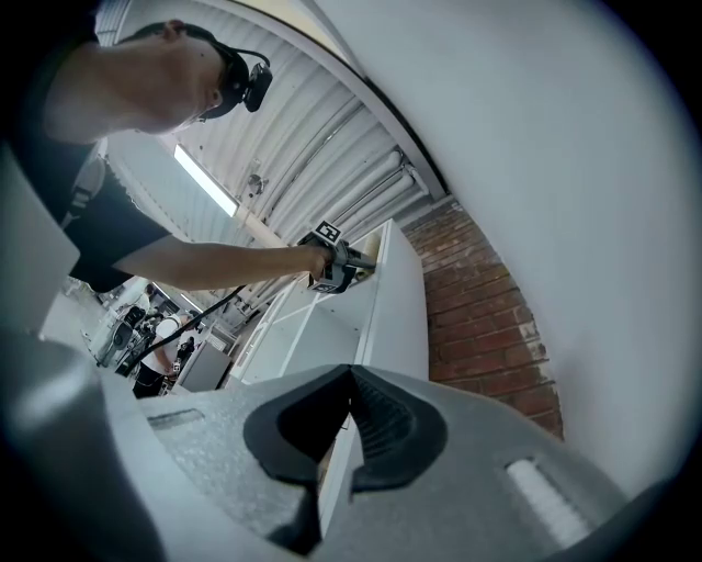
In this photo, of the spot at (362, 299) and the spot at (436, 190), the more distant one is the spot at (436, 190).
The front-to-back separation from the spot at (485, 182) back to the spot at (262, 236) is 1.69 m.
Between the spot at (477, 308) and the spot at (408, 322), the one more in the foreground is the spot at (408, 322).
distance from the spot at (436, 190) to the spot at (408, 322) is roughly 1.25 m
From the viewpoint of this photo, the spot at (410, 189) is 1.08 m away.
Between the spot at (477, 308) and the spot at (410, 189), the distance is 0.97 m.
